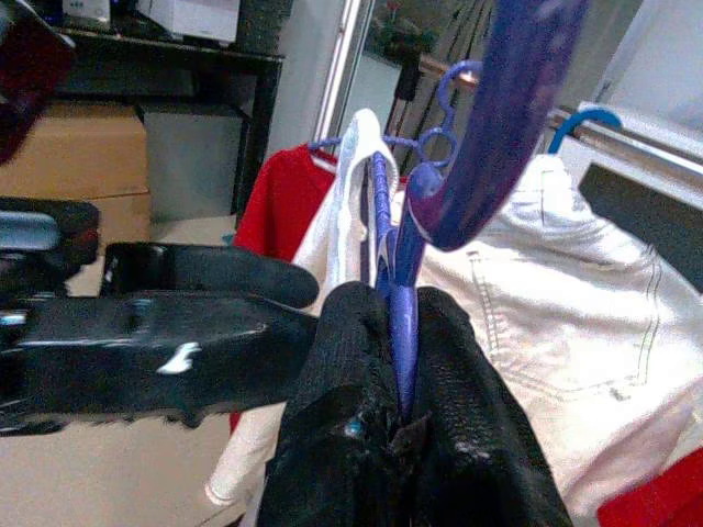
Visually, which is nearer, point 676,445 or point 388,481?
point 388,481

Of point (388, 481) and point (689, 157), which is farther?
point (689, 157)

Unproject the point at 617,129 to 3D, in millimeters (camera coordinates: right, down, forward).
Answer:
(195, -95, 323)

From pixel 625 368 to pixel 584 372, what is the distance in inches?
1.31

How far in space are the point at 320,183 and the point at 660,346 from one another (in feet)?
1.135

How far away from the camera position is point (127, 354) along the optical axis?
0.098 metres

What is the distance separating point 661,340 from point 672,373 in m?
0.029

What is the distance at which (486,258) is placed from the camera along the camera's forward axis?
370 mm

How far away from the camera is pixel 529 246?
36.1 cm

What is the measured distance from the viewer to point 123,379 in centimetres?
10.0

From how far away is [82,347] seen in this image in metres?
0.097

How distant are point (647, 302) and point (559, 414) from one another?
12.1 centimetres

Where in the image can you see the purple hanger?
[401, 309]

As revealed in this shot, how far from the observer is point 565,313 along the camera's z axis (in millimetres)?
375

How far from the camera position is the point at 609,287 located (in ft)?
1.209

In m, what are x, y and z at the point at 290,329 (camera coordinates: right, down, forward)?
(-0.015, 0.018, 0.114)

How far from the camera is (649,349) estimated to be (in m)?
0.377

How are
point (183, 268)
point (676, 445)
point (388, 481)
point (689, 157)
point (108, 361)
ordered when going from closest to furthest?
1. point (388, 481)
2. point (108, 361)
3. point (183, 268)
4. point (689, 157)
5. point (676, 445)
